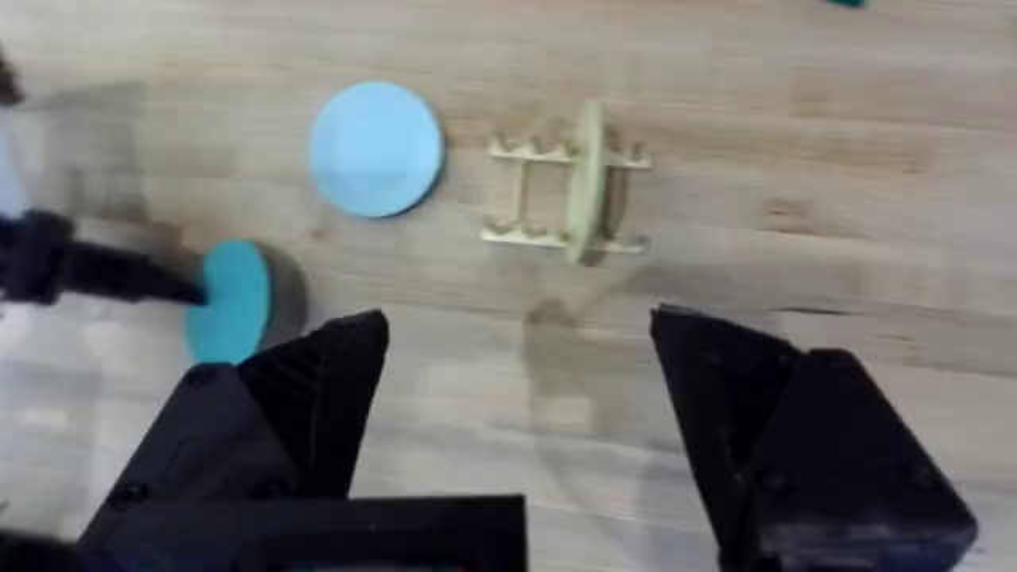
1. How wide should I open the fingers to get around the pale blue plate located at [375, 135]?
11.5 centimeters
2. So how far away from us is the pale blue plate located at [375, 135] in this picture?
48.9 centimeters
